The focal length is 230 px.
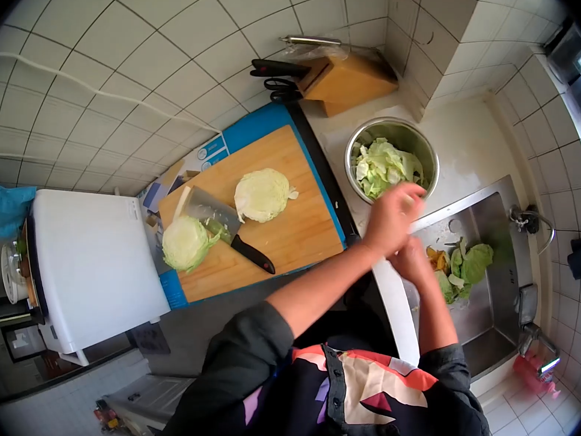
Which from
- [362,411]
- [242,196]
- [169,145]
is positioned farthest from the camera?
[169,145]

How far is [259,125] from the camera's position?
0.537m

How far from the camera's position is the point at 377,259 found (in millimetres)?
283

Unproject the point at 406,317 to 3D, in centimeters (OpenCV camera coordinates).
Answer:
(28.3, 23.9, 46.5)

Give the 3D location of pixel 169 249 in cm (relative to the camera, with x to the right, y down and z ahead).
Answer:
(-29.5, 7.6, 49.7)

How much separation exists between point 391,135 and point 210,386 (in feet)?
1.929

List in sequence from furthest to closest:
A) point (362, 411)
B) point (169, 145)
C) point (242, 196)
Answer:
point (169, 145), point (242, 196), point (362, 411)

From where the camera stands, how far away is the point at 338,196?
509mm

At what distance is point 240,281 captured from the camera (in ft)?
1.717

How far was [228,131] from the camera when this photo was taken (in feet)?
1.832

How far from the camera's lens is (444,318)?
29.8 cm

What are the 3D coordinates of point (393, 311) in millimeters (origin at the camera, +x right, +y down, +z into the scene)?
(248, 223, 477)

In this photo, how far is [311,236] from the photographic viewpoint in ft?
1.573

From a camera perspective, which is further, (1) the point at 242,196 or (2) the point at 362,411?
(1) the point at 242,196

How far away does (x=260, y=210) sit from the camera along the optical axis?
459mm

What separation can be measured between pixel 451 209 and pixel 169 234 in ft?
2.258

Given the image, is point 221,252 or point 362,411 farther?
point 221,252

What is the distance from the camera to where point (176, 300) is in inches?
23.10

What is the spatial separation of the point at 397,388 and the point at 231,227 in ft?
1.539

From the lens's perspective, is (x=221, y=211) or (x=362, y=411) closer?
(x=362, y=411)

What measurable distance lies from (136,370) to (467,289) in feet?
8.788

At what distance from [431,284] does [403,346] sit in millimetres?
257

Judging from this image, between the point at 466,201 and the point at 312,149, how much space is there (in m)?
0.400
